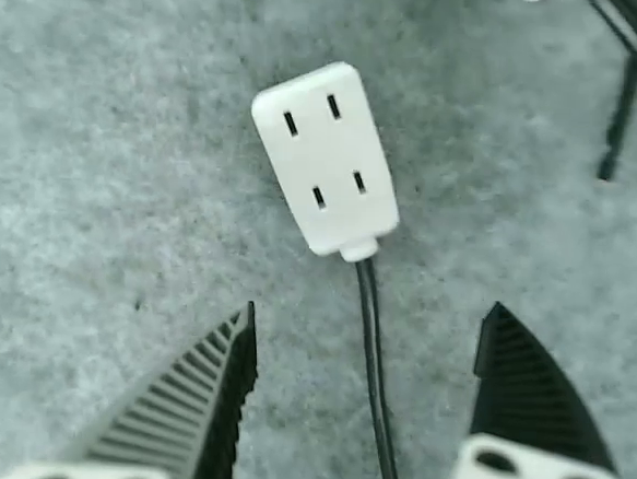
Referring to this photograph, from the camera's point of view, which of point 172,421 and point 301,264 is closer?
point 172,421

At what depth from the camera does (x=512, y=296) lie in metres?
0.15

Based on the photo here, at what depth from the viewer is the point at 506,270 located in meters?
0.15

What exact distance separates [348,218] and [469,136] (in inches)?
1.48

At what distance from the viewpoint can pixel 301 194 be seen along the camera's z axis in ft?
0.43

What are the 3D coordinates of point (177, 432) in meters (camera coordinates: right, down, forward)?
(-0.023, 0.032, 0.081)

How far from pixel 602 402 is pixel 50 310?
179 millimetres

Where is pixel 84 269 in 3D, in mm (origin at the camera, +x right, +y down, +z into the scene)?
(-68, 9, 143)

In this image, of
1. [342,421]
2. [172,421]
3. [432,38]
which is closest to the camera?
[172,421]

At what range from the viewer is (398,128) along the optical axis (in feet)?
0.42

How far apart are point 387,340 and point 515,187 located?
0.06m

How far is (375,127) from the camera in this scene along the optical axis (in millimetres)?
127

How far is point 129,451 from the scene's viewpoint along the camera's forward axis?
7.8cm

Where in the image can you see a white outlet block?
(326, 161)

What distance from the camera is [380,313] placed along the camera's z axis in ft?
0.50

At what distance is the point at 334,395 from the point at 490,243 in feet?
0.23

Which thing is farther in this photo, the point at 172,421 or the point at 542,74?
the point at 542,74

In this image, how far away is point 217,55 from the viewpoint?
118 millimetres
